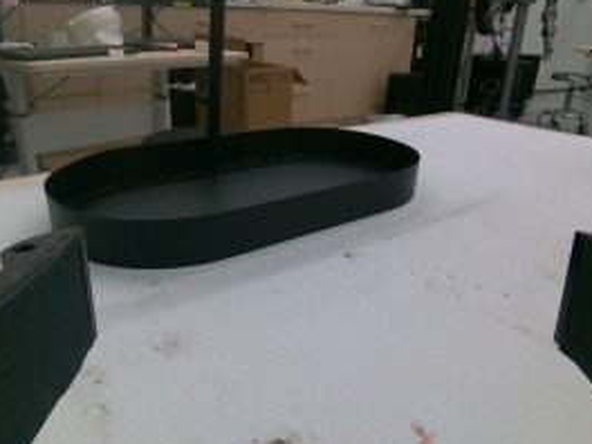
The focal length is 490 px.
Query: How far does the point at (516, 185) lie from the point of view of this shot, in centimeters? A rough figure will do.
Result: 44 centimetres.
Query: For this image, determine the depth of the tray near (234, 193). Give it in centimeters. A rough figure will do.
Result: 38 centimetres.
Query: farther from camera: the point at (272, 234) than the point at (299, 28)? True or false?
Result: False.
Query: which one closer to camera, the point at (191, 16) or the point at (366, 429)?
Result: The point at (366, 429).
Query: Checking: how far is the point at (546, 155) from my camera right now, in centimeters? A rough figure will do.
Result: 55 centimetres.
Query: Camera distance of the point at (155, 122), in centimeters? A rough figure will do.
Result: 199 centimetres.
